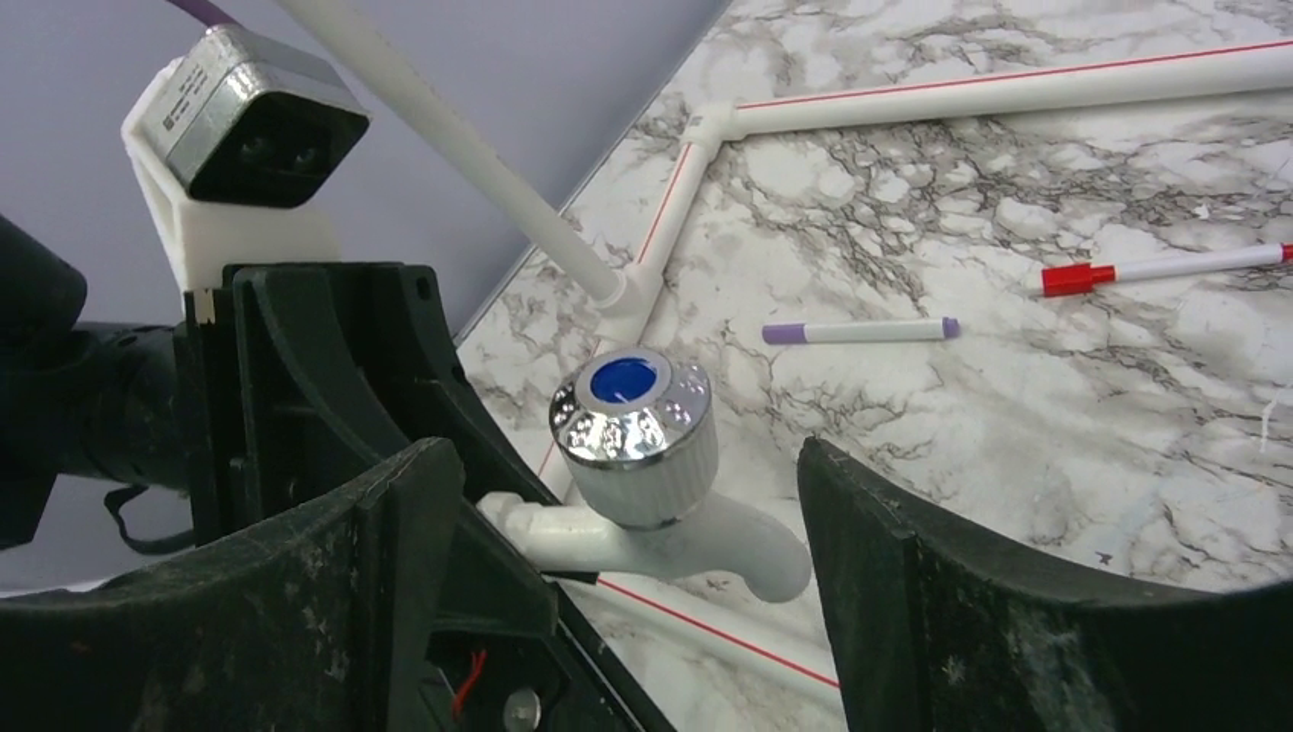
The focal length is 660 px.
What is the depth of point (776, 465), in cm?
41.1
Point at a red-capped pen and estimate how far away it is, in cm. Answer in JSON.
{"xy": [1159, 272], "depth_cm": 34.0}
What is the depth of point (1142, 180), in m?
0.370
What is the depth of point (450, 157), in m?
0.366
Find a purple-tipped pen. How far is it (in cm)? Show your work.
Position in the image: (863, 330)
Edges: (763, 336), (958, 328)
Apparent size = sqrt((958 - 763)^2 + (336 - 328)^2) = 195 px
Physical size ≈ 12.1 cm
Depth = focal length * physical size / apparent size = 660 * 12.1 / 195 = 41.0 cm
